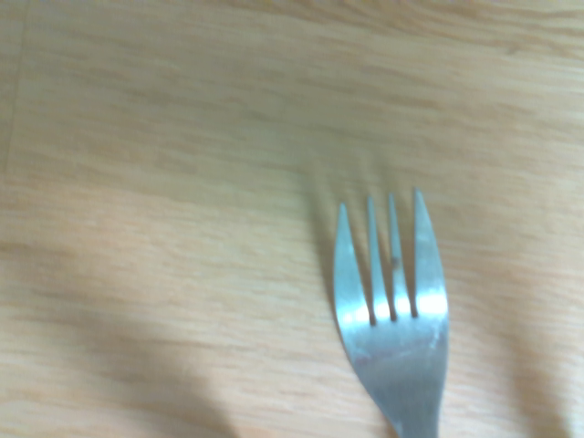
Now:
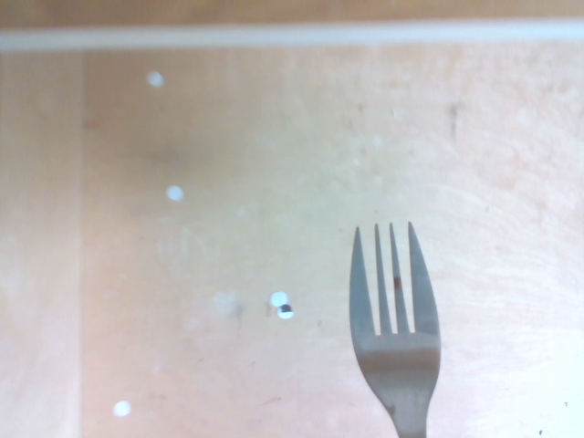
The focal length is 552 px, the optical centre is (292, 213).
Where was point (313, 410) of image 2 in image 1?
out of view
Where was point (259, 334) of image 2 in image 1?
out of view
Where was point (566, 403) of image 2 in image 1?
out of view
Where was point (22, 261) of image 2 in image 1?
out of view
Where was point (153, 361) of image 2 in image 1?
out of view
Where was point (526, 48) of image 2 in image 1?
out of view
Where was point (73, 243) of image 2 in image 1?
out of view
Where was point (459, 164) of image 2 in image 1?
out of view
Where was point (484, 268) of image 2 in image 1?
out of view
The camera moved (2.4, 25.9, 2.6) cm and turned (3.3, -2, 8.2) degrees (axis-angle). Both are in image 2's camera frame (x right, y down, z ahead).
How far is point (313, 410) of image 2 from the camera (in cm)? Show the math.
In image 1: out of view, so can't triangulate
Depth by eye ≈ 30.0 cm
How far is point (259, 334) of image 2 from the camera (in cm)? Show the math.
In image 1: out of view, so can't triangulate
Depth by eye ≈ 30.2 cm
